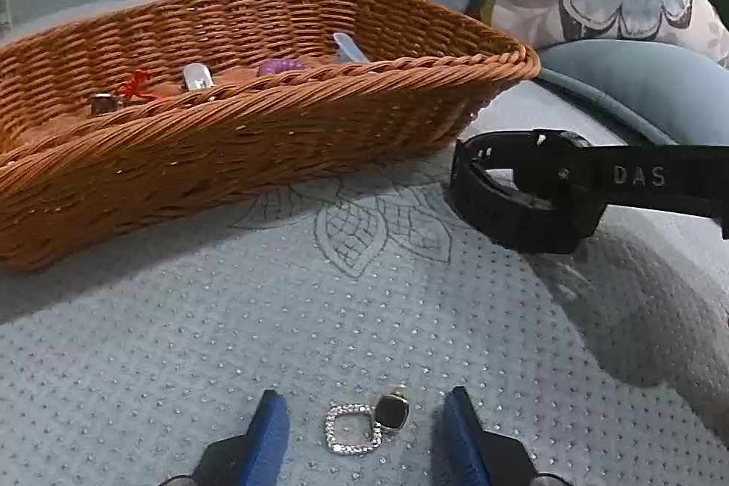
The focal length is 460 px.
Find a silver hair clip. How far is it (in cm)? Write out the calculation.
Position in the image: (390, 410)
Opposite edges: (325, 437), (408, 411)
Apparent size = √((408 − 325)² + (437 − 411)²) = 87 px
Real size ≈ 2.4 cm
Distance from the camera = focal length × real size / apparent size = 460 × 2.4 / 87 = 12.7 cm
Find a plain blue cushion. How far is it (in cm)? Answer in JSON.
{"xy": [673, 96], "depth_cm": 30.0}
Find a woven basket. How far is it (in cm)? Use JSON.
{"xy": [21, 200], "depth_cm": 10.8}
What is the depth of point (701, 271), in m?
0.202
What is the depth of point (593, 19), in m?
0.351
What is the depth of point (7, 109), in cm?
19.4
